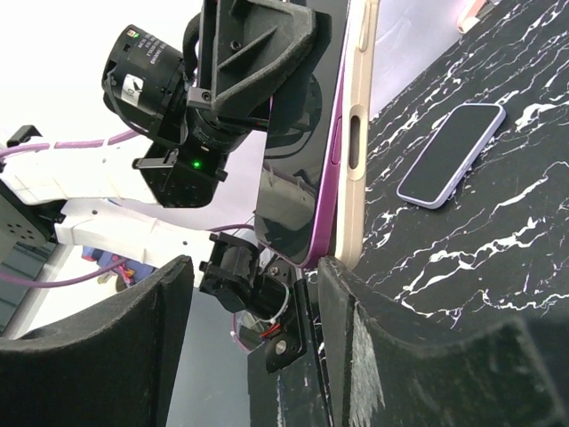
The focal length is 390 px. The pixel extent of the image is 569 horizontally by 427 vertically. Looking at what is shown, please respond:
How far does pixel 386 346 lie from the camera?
0.062 meters

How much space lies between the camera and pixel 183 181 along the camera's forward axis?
34.7cm

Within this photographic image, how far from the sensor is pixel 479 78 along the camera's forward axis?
0.541 metres

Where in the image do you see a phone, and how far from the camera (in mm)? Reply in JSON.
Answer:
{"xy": [300, 178], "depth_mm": 161}

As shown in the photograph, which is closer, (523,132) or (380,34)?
(523,132)

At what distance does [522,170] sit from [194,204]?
1.116 feet

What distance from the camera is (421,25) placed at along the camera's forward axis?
2.135ft

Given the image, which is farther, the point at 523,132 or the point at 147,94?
the point at 523,132

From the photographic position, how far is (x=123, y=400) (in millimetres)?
75

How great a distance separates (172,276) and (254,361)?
488 millimetres

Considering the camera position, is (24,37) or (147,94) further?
(24,37)

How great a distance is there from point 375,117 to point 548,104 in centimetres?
29.6

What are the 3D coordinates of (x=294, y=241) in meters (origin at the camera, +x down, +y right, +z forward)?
(0.012, 0.004, 0.160)

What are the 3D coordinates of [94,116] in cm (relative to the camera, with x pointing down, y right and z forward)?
(-17.6, -34.6, 69.0)

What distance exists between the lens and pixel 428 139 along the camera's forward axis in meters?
0.552

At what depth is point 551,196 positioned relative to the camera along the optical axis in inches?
14.49

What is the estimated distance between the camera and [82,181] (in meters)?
0.394

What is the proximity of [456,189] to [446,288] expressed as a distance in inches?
5.10
